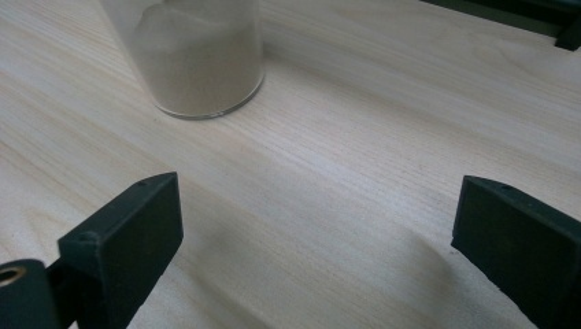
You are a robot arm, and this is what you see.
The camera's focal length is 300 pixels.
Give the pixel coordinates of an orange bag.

I can't find the orange bag in this picture.

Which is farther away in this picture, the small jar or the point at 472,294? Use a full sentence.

Between the point at 472,294 and the small jar, the one that lies farther from the camera is the small jar.

